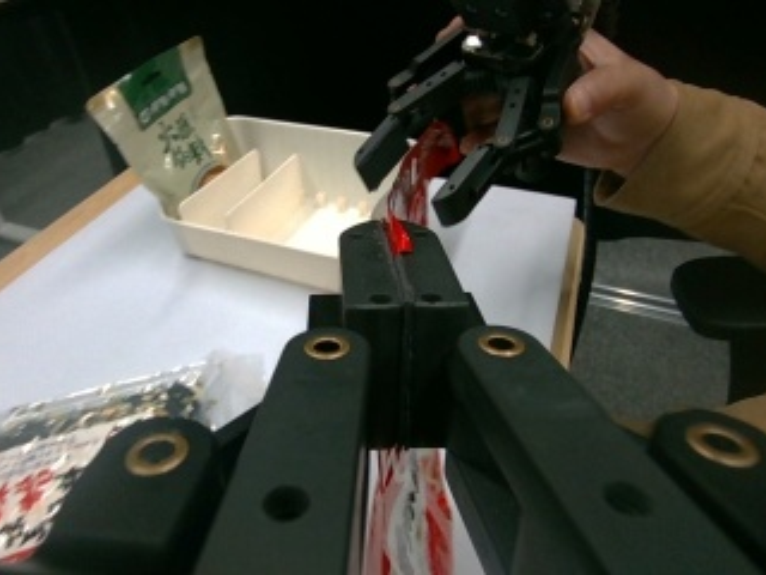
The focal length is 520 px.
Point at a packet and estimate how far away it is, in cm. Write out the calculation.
Location: (156, 113)
Edges: (138, 67), (218, 172)
Size in pixels = √((218 - 138)² + (172 - 67)²) = 132 px
Physical size ≈ 12.4 cm
Distance from the camera = focal length × physical size / size in pixels = 520 × 12.4 / 132 = 48.8 cm
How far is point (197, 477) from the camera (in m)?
0.057
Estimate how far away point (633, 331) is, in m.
1.364
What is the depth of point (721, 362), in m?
1.263
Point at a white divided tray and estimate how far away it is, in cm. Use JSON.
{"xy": [264, 221], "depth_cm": 52.0}
